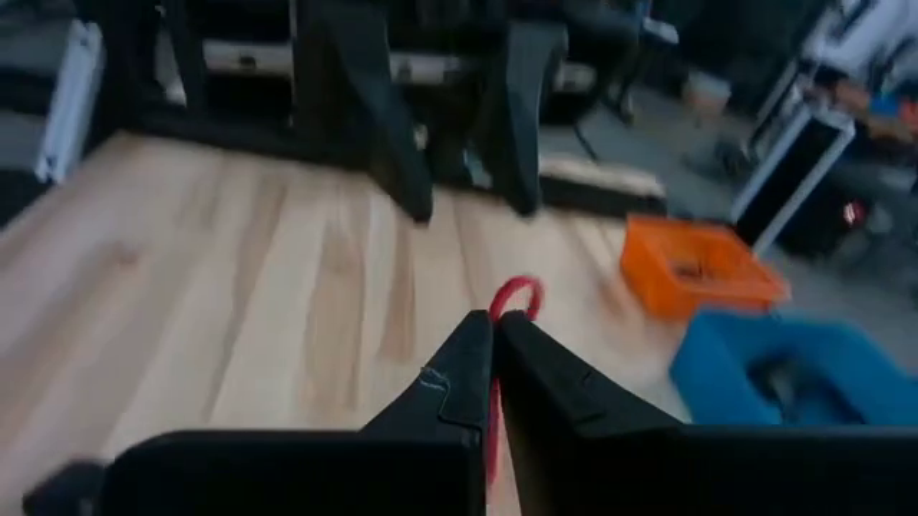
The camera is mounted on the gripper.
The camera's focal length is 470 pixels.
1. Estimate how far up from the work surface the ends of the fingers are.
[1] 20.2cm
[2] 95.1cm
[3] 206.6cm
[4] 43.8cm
1
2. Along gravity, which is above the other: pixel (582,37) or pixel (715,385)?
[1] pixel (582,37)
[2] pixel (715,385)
1
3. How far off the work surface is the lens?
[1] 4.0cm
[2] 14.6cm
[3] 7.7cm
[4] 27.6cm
4
